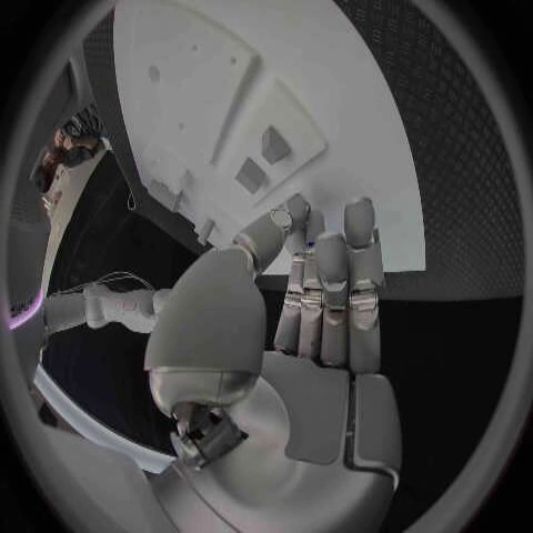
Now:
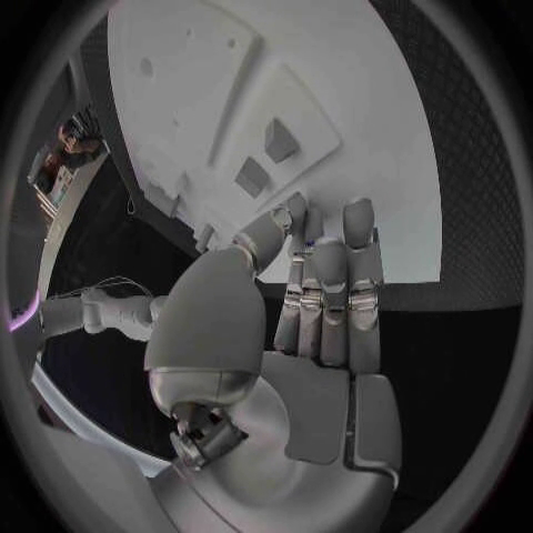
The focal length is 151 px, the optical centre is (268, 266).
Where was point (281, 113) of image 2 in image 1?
[276, 122]
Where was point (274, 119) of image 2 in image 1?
[270, 127]
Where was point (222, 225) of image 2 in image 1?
[223, 219]
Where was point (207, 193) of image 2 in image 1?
[209, 189]
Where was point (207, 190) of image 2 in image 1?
[209, 186]
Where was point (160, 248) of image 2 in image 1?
[161, 242]
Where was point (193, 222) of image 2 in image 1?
[195, 217]
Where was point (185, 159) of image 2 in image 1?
[189, 158]
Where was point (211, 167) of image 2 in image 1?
[213, 166]
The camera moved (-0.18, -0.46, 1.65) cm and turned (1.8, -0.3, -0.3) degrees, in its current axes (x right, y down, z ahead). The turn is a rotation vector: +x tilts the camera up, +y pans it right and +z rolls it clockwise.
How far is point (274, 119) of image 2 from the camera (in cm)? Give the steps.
Same point in image 1: (270, 127)
Lens distortion: too large to triangulate
Depth ≈ 7.5 cm
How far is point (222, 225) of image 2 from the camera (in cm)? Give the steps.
Same point in image 1: (223, 219)
Lens distortion: too large to triangulate
Depth ≈ 21.9 cm
